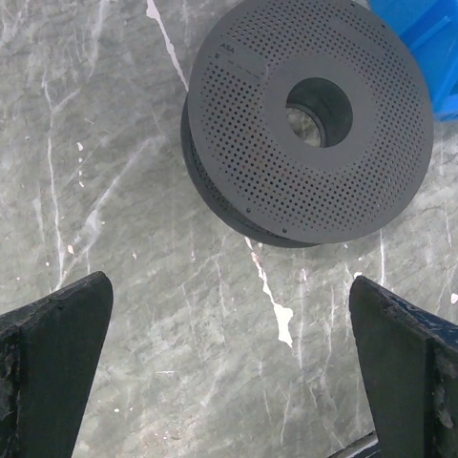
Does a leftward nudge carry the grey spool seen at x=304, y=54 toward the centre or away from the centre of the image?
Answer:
toward the centre
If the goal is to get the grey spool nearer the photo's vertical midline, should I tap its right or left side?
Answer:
right
